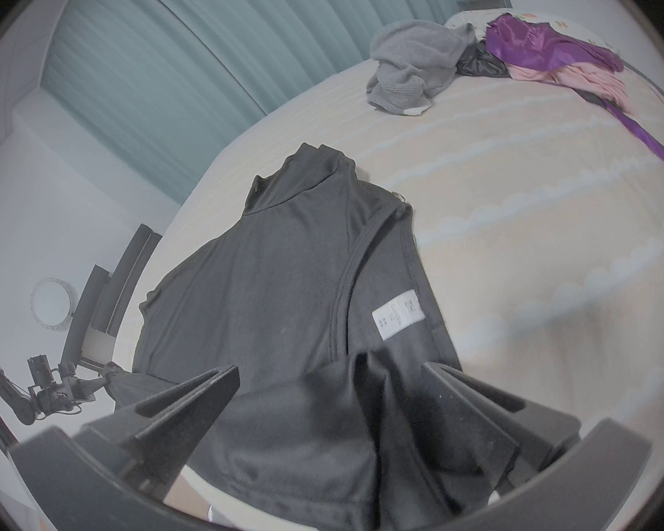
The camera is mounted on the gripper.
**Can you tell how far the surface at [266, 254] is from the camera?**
8.4 inches.

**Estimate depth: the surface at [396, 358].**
4.3 inches.

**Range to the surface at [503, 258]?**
4.2 inches.

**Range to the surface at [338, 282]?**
6.0 inches.

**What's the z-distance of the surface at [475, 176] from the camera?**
5.6 inches.

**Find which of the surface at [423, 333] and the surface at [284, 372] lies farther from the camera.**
The surface at [284, 372].

